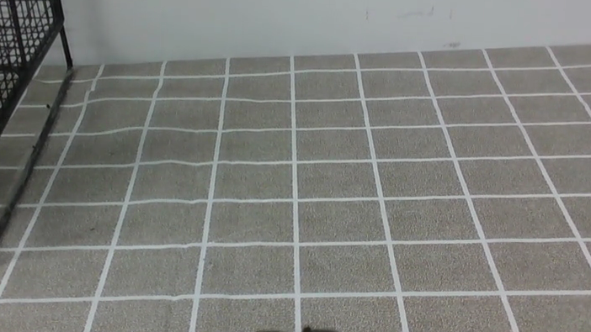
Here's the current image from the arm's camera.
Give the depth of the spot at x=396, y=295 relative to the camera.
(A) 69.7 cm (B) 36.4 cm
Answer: B
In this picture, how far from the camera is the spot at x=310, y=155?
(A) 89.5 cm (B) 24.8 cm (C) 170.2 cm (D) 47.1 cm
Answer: D
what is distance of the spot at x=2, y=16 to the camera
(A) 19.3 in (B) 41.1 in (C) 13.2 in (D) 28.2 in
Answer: A
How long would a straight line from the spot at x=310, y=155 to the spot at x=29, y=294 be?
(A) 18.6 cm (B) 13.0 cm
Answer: A
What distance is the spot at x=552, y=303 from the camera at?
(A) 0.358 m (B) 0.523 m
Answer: A
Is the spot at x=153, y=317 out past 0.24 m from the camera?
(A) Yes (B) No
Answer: A
